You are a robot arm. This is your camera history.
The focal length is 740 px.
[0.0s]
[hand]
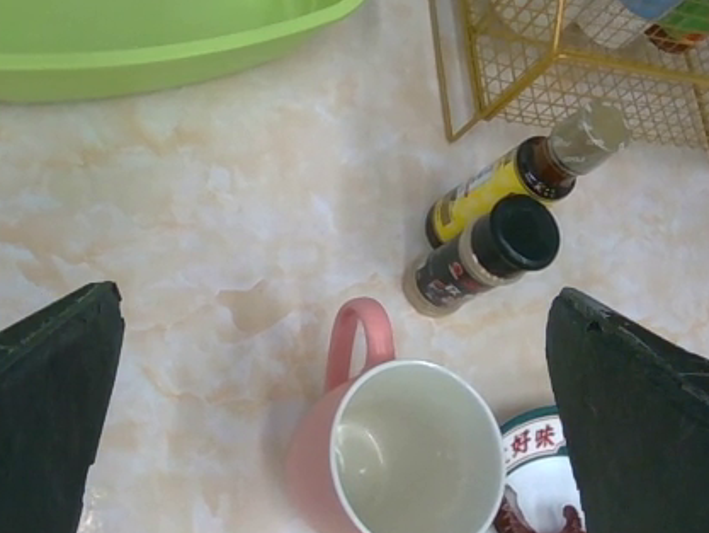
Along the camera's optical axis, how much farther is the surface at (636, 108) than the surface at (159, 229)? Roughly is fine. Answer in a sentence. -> The surface at (636, 108) sits 0.18 m further back.
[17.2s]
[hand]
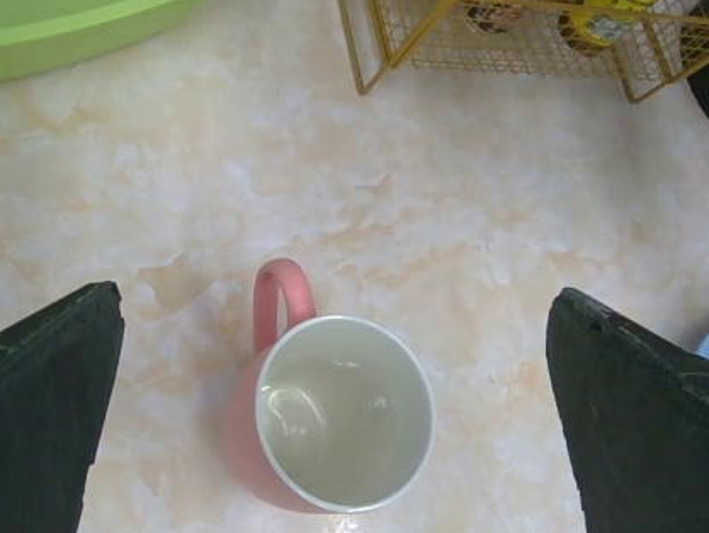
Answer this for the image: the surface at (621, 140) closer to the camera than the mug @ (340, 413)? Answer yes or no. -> No
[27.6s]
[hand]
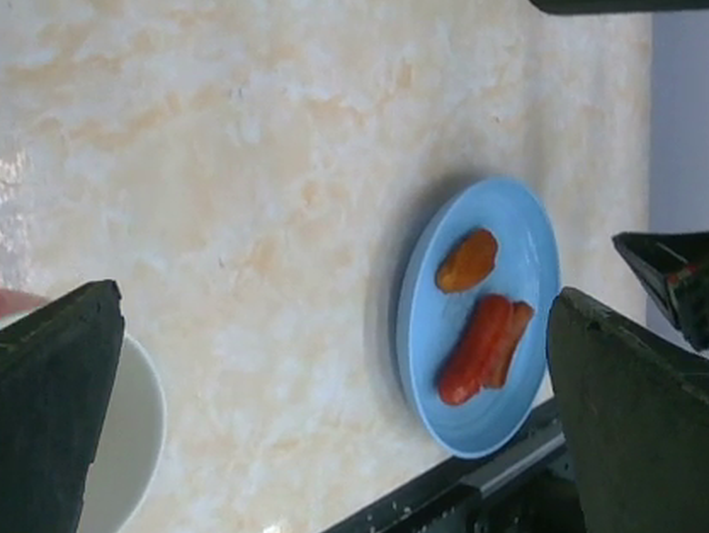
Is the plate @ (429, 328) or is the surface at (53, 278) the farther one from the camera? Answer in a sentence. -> The plate @ (429, 328) is further away.
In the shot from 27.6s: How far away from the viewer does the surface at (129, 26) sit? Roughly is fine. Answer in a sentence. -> The depth is 0.32 m.
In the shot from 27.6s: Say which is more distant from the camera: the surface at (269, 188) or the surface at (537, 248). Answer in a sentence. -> The more distant is the surface at (537, 248).
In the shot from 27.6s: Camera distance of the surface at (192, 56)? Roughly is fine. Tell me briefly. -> 0.35 m, roughly.
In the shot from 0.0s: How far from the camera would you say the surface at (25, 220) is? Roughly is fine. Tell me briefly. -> Close to 0.38 m.
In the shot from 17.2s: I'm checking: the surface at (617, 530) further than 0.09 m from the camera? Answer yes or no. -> Yes
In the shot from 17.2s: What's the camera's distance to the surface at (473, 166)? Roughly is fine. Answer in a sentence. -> I'd estimate 0.52 m.
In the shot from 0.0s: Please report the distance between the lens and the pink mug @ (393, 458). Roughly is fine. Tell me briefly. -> Estimated at 0.39 m.
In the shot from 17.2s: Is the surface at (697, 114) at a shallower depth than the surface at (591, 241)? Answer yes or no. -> No
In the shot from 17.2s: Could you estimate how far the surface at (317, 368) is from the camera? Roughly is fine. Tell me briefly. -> Approximately 0.37 m.
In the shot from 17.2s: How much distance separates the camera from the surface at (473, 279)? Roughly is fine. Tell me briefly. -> Roughly 0.49 m.
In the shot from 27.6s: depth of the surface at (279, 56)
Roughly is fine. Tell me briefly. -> 0.39 m, roughly.
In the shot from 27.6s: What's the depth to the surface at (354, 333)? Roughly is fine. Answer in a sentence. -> It's roughly 0.46 m from the lens.
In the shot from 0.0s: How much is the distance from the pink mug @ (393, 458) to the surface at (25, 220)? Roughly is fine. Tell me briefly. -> Best guess: 0.23 m.
